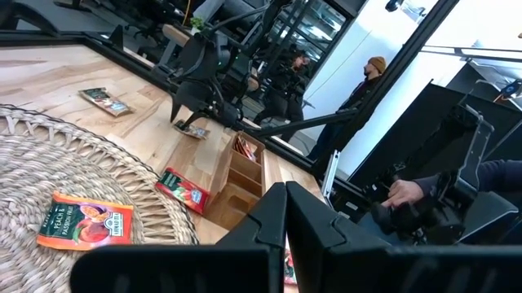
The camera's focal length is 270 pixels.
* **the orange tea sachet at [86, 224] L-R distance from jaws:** left 17.8 cm
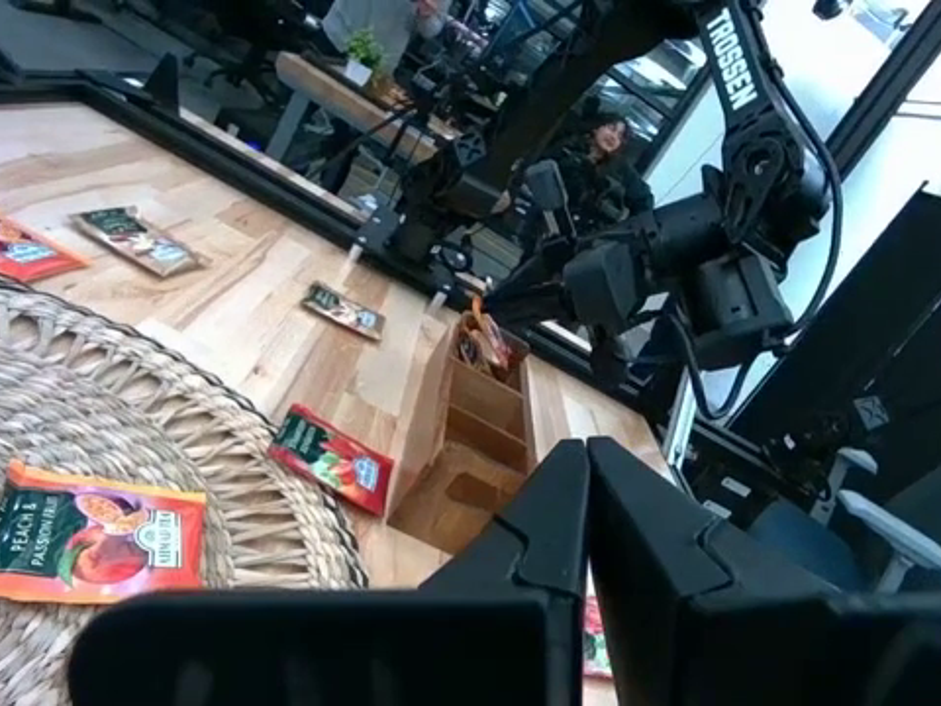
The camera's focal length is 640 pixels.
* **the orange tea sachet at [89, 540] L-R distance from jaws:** left 18.2 cm
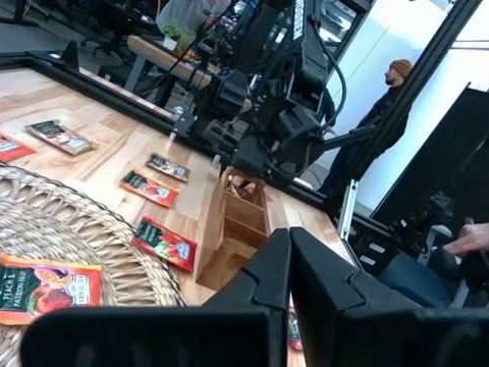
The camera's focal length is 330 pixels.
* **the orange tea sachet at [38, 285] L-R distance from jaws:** left 18.1 cm
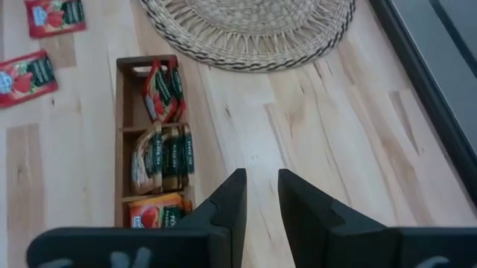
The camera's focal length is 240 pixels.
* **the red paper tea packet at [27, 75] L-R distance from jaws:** left 28.7 cm
